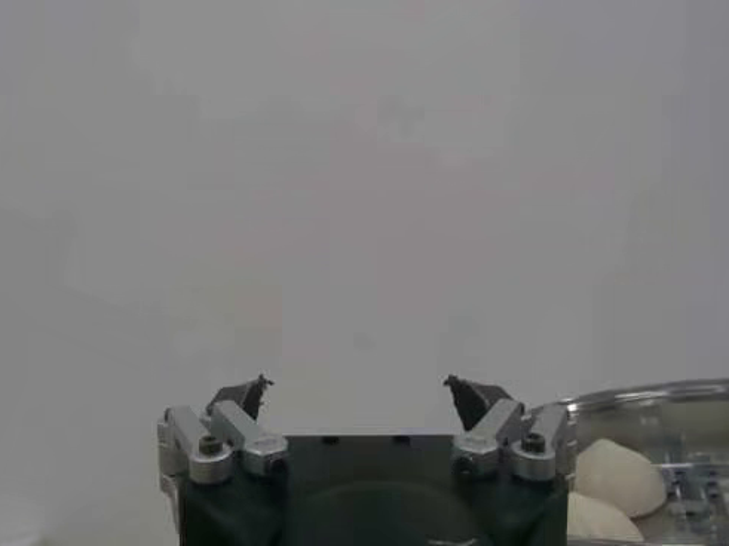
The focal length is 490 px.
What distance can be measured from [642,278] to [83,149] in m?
0.793

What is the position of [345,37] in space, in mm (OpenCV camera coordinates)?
(-28, -331, 687)

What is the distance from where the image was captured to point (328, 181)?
0.684m

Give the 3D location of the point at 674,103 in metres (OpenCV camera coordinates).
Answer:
(0.424, -0.233, 0.695)

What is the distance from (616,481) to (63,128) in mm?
774

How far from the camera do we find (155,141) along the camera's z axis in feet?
2.199

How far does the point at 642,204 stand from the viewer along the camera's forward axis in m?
0.688

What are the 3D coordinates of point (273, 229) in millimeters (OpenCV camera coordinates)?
(-128, -61, 680)

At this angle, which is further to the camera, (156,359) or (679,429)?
(156,359)

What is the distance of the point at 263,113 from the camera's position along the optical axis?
0.680 metres

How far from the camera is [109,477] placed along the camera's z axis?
2.192 feet

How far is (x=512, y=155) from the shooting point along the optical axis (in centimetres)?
69.0

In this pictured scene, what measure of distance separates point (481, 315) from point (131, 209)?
1.674 ft

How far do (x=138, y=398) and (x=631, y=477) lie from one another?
59.8 cm

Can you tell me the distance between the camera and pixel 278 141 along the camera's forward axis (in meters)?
0.681

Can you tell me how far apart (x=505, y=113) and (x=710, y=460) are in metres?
0.472

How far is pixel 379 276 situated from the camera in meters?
0.684

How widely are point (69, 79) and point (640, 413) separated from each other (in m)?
0.807

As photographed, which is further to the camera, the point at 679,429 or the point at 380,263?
the point at 380,263

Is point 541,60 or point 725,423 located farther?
point 541,60

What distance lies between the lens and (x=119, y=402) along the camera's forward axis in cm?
66.9
